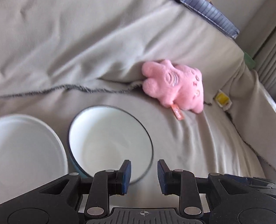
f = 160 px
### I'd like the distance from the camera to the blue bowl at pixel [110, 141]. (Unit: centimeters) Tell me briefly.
The estimated depth of the blue bowl at pixel [110, 141] from the camera is 28.4 cm.

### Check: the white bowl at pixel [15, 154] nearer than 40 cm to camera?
yes

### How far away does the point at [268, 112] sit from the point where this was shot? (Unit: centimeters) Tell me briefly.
In camera coordinates, the point at [268, 112] has a depth of 55.9 cm.

